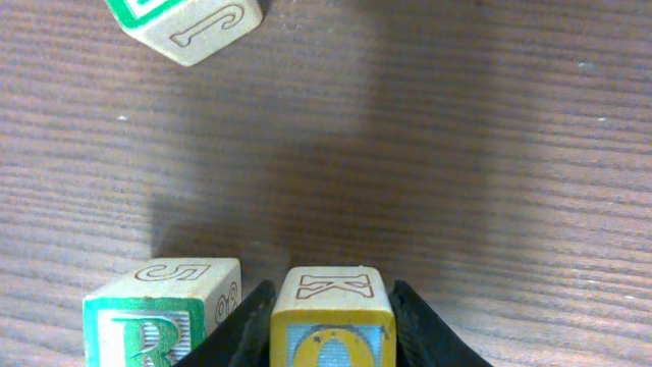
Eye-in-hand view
what is distance of the surface at 545,241 to the camera
Approximately 10.6 cm.
what is distance of the surface at 252,89 to the camera
Approximately 10.3 cm.
what is distance of the surface at 14,163 to the camera
Approximately 10.7 cm.
what is distance of the surface at 605,227 to the camera
Approximately 10.5 cm.
what is distance of the surface at 59,94 to the camera
Approximately 10.5 cm.
what is distance of the surface at 620,70 to the camera
Approximately 10.1 cm.
From where this photo was taken, how far away is the surface at 300,34?
Approximately 10.1 cm.
